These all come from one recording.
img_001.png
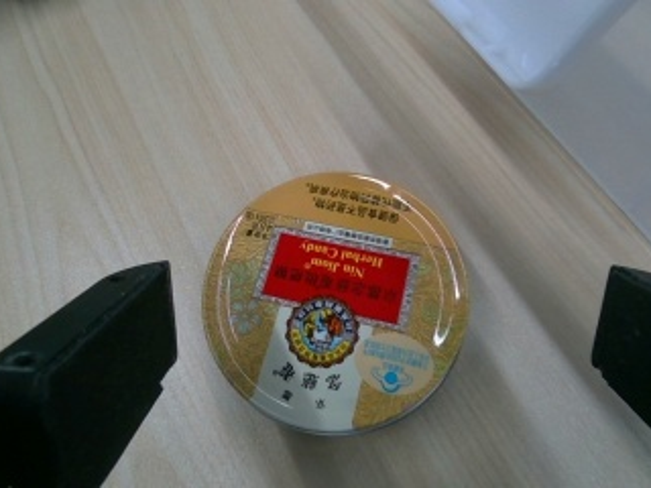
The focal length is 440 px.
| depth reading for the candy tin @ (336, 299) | 115 millimeters |
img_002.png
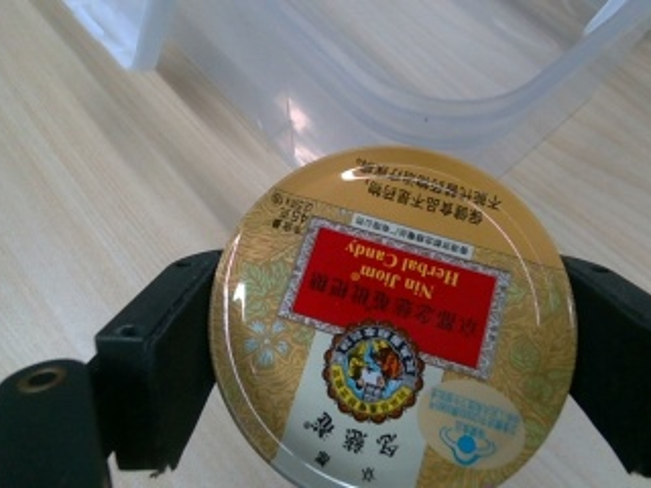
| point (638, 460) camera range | 67 millimeters |
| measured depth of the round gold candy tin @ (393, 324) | 77 millimeters |
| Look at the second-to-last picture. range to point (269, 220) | 125 millimeters |
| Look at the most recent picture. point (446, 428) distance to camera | 73 millimeters |
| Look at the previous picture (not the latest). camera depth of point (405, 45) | 174 millimeters |
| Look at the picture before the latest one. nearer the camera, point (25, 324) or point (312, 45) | point (25, 324) |
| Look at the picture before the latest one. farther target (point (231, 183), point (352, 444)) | point (231, 183) |
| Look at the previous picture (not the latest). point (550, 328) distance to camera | 130 millimeters |
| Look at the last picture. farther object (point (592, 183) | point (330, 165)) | point (592, 183) |
